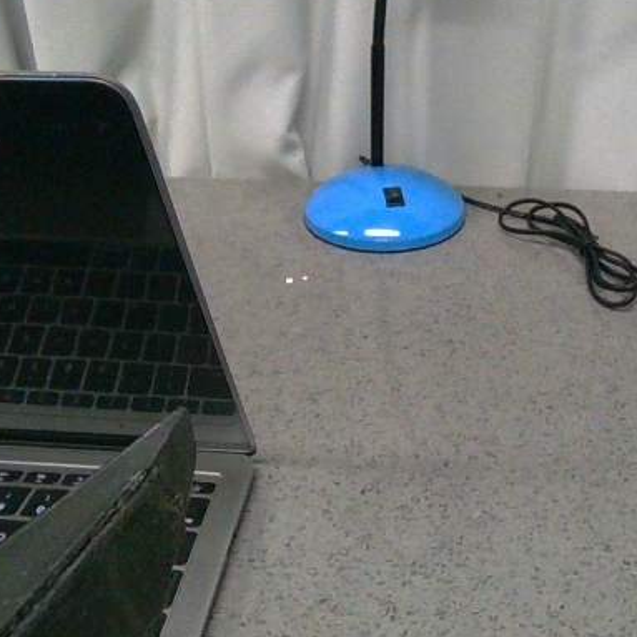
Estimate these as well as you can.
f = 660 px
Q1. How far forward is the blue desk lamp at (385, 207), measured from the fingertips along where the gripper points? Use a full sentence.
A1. Ignoring sideways offset, the blue desk lamp at (385, 207) is ahead of the fingertips along the gripper's axis by 422 mm.

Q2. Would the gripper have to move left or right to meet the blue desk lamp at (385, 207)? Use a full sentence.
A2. From the hand's current position, the blue desk lamp at (385, 207) is to the left.

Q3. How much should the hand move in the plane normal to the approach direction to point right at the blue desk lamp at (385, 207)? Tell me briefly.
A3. Go 22 mm left and 152 mm down.

